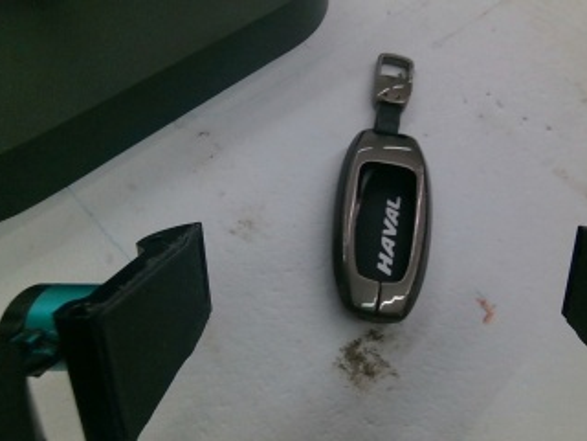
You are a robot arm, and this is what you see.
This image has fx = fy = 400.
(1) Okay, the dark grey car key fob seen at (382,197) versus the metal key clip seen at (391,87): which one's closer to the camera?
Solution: Comparing the dark grey car key fob seen at (382,197) with the metal key clip seen at (391,87), the nearer to the camera is the dark grey car key fob.
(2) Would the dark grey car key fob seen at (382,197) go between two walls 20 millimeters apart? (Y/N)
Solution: N
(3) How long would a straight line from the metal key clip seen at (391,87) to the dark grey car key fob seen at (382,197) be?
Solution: As the crow flies, the metal key clip seen at (391,87) to the dark grey car key fob seen at (382,197) is 0.072 meters.
